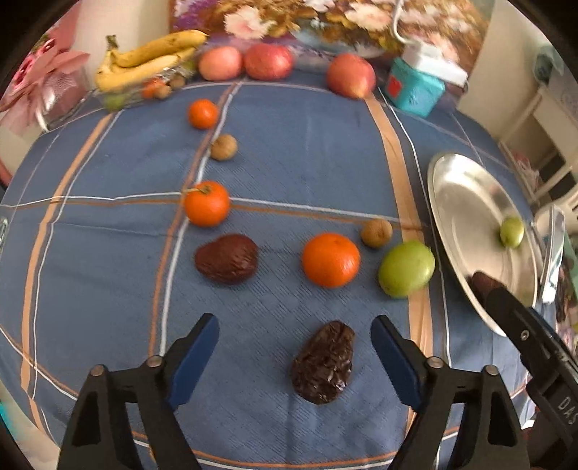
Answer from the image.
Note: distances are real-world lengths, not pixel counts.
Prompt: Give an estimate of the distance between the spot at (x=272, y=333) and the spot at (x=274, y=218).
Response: 8.9 cm.

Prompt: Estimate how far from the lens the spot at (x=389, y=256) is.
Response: 15.4 cm.

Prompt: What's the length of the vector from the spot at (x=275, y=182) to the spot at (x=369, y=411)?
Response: 20.5 cm.

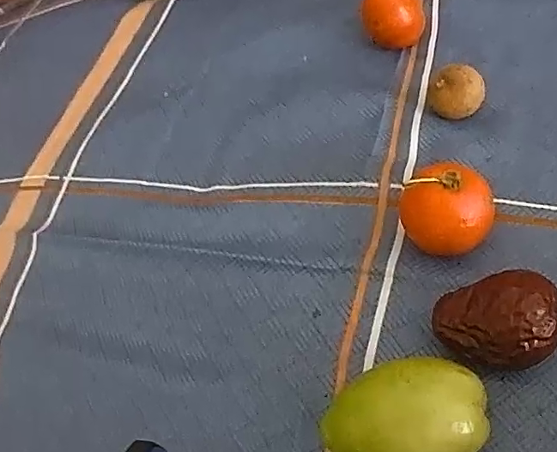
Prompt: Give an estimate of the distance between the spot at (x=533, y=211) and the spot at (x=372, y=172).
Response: 7.2 cm.

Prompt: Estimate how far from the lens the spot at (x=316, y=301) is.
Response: 20.7 cm.

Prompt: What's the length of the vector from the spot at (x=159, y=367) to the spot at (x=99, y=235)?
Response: 8.8 cm.

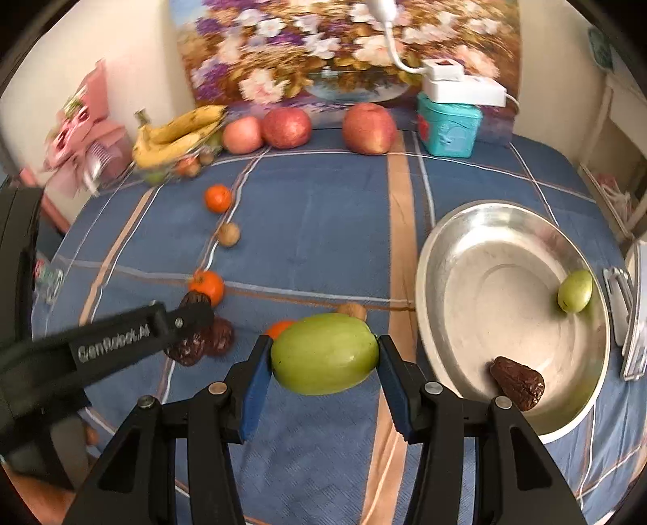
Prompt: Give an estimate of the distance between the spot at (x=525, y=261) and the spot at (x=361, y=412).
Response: 22.6 cm.

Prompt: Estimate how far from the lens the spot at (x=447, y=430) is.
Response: 5.3 cm.

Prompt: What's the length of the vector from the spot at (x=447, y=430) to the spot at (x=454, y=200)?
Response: 25.8 cm.

